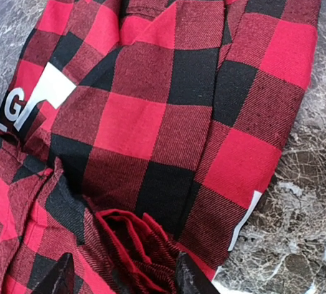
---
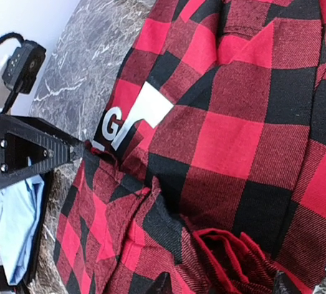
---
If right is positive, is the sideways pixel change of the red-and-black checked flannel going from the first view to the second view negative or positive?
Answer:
Positive.
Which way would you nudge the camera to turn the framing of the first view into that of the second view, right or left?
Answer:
Left.
